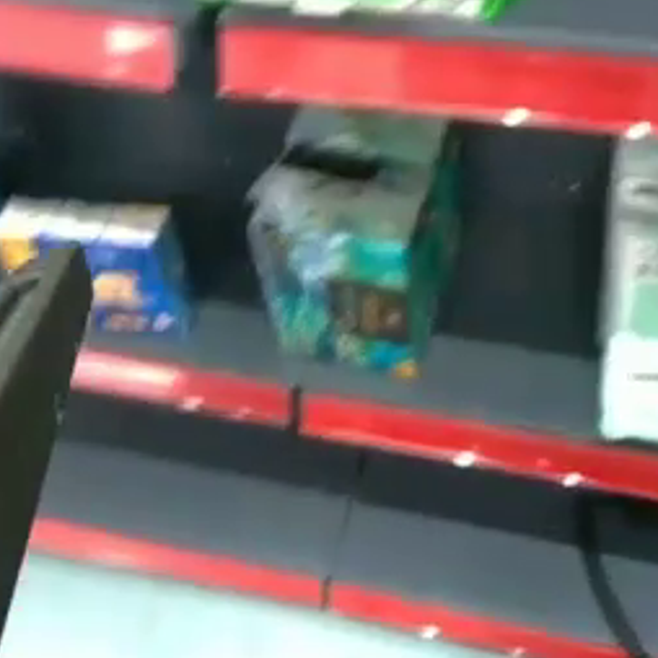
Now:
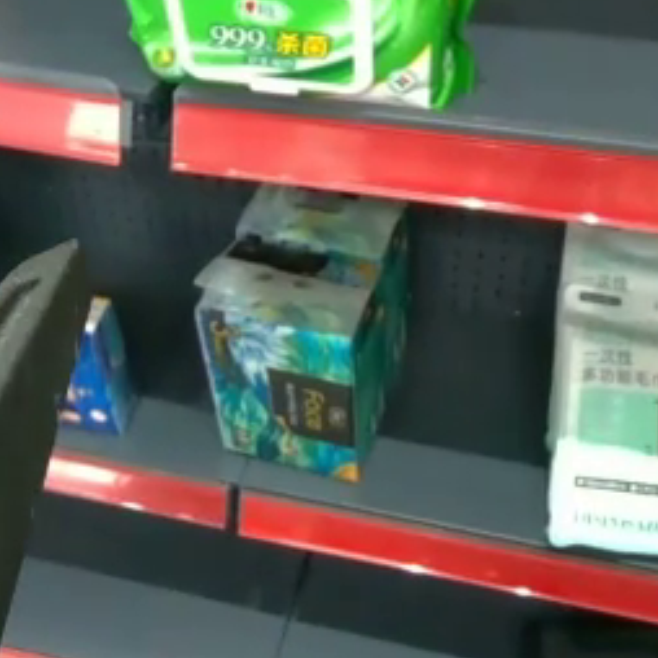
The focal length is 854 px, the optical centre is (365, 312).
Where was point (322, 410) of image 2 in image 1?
[378, 313]
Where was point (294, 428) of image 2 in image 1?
[351, 330]
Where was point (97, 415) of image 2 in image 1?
[162, 318]
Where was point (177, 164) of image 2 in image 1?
[222, 90]
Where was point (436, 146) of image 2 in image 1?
[485, 61]
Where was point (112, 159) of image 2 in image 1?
[159, 87]
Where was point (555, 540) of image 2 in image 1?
[608, 432]
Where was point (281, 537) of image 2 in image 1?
[340, 432]
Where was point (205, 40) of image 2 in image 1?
out of view
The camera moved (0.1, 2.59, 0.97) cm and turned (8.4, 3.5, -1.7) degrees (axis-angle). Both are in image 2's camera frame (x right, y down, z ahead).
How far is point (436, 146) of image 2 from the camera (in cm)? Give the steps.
In image 1: (485, 61)
Lens distortion: small
Corrected for the turn = (485, 61) rotated by (-8.4, -3.5, 1.7) degrees = (435, 196)
Parallax in y = 196 - 146 = 50 px
Pixels from centre = 196 - 312 = -116 px
Depth = (focal length * move down - pixels from centre * move ahead) / parallax = (854 * 2.59 - (-116) * 0.97) / 50 = (2211.86 - (-112.52)) / 50 = 2324.38 / 50 = 46.5 cm
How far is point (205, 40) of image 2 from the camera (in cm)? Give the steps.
In image 1: out of view, so can't triangulate
Depth by eye ≈ 45.9 cm
